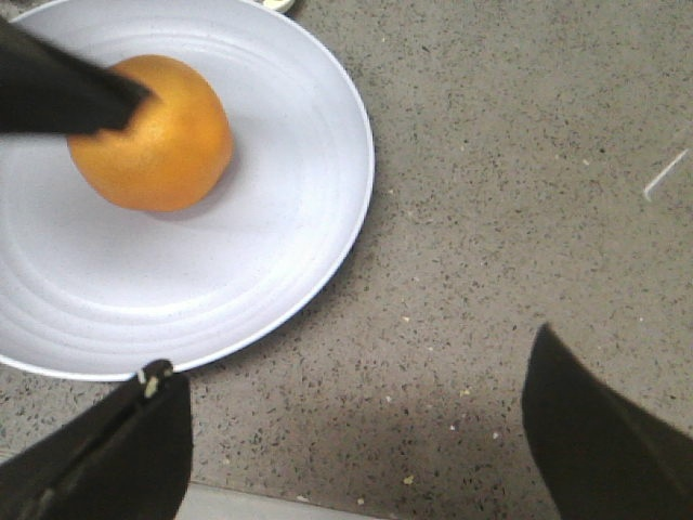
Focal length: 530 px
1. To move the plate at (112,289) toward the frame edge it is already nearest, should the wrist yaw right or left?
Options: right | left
right
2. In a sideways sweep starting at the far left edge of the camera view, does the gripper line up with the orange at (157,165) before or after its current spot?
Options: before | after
before
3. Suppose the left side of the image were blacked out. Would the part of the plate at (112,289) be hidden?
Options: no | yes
yes
